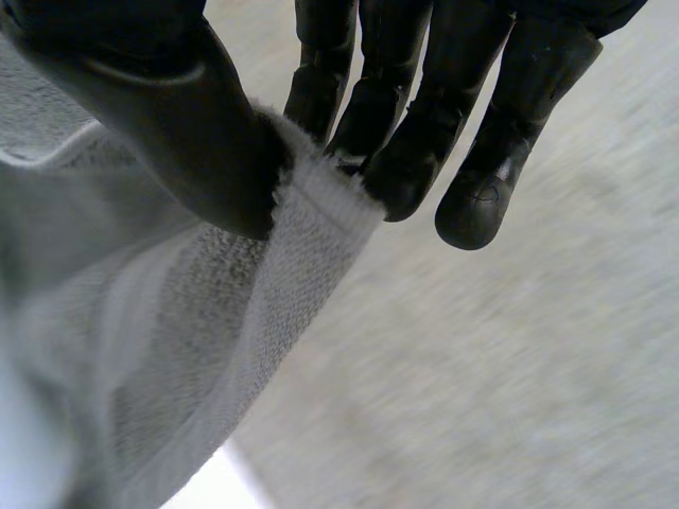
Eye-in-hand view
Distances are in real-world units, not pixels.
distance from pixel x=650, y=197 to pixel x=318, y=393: 461 millimeters.
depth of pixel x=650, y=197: 479 millimeters.
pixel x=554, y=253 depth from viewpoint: 494 millimeters.
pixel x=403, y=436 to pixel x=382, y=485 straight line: 65 millimeters.
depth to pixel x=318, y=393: 536 millimeters.
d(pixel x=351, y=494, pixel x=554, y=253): 382 millimeters.
